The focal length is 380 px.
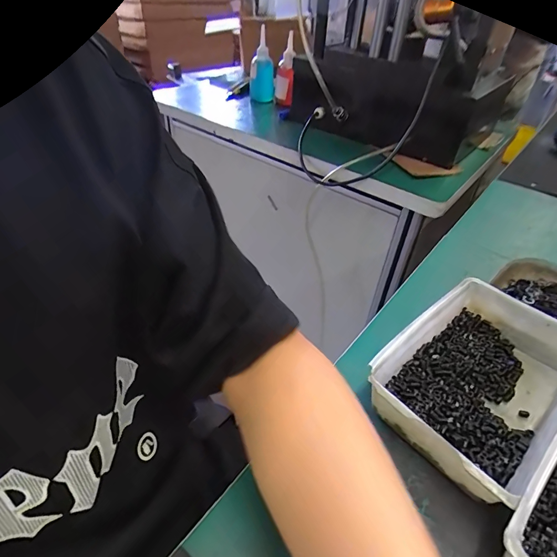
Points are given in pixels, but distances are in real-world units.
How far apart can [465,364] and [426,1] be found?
0.597 m

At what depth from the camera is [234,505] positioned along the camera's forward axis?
0.956 feet

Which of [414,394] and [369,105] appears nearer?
[414,394]

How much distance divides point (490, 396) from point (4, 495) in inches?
14.92

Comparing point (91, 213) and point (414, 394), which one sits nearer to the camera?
point (91, 213)

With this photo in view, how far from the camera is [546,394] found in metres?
0.360

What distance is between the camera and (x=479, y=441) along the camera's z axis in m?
0.313

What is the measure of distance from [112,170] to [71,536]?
230 millimetres

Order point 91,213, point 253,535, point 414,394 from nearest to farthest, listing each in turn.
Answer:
point 91,213, point 253,535, point 414,394

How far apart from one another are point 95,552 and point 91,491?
0.073 metres

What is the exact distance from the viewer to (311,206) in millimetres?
824

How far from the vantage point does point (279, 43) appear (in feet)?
2.982

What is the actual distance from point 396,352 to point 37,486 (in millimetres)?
279

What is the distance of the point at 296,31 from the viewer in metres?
0.873

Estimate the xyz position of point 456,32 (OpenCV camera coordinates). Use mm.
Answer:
(296, -408, 627)

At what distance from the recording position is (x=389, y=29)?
0.726m

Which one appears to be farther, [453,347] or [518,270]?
[518,270]

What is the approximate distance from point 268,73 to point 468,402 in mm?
912

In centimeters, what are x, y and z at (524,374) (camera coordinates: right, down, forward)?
(24.6, 9.6, 37.9)

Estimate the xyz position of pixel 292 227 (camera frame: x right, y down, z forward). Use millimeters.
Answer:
(33, -122, 907)

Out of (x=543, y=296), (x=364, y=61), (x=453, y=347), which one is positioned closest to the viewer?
(x=453, y=347)

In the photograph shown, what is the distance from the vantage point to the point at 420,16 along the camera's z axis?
61.5cm

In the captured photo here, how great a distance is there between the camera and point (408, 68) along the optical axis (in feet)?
2.671
